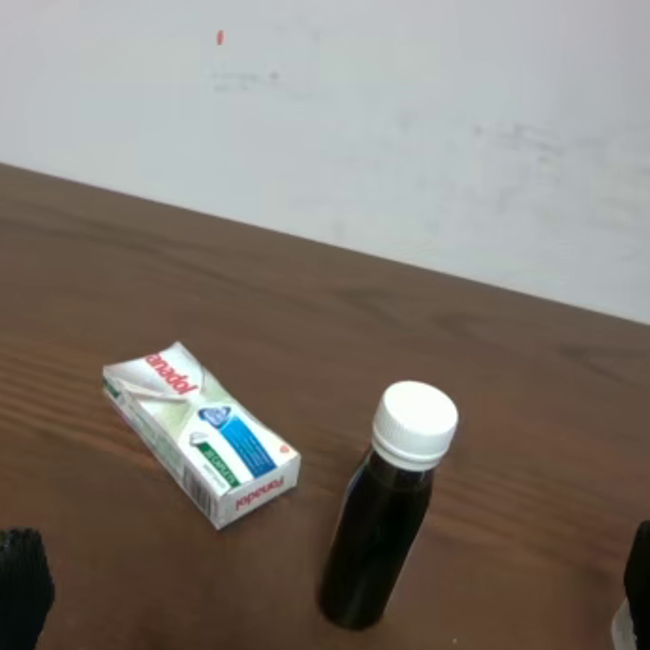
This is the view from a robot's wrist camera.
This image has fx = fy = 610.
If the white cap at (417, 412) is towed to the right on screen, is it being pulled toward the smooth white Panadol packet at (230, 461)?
no
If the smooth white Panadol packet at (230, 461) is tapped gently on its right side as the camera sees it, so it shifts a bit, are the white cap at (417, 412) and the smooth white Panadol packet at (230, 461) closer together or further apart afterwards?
further apart
